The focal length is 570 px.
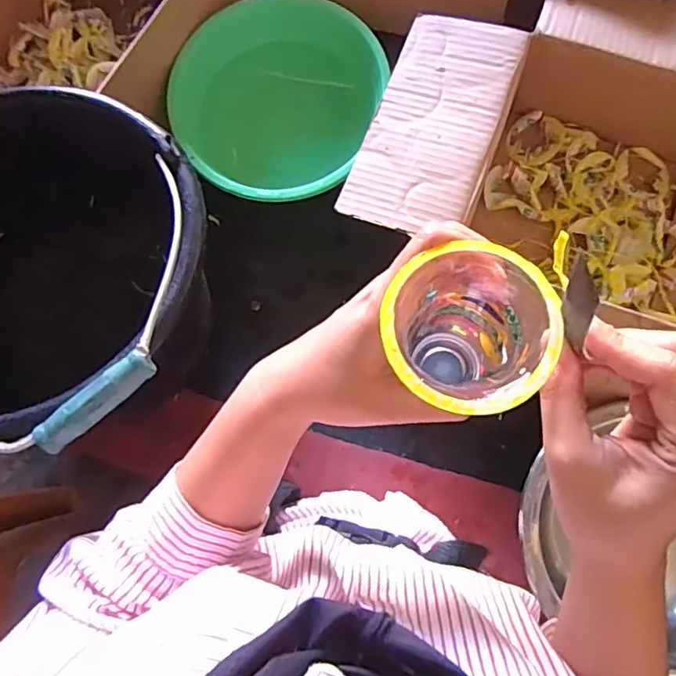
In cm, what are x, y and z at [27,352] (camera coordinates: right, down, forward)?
(-31.3, 1.2, 58.4)

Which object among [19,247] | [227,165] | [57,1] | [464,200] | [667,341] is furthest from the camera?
[57,1]

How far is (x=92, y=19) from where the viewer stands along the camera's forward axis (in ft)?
2.217

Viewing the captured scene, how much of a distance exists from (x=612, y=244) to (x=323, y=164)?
0.322 m

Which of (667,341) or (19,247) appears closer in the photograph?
(667,341)

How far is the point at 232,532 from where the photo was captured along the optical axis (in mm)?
313

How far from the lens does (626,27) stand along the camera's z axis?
0.529 m

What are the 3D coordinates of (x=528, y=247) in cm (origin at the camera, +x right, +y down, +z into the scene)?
(20.8, -10.1, 60.5)

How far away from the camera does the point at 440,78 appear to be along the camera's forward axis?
1.744 feet

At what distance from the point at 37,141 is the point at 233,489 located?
424 mm

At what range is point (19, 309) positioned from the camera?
566 mm

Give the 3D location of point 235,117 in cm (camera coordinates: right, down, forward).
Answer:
(-11.0, -23.8, 59.8)

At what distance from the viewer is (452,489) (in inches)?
22.39

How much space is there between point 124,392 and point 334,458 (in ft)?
0.911

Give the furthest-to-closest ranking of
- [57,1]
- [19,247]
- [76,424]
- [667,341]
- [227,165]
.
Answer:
[57,1] > [227,165] > [19,247] > [76,424] > [667,341]

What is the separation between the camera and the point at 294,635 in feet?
0.711

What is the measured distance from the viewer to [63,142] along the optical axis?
1.846ft

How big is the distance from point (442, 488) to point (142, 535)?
1.093ft

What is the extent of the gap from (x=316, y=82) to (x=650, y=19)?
13.34 inches

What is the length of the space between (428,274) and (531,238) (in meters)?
0.409

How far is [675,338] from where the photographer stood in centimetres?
21.2

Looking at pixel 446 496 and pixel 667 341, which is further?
pixel 446 496

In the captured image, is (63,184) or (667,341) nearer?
(667,341)
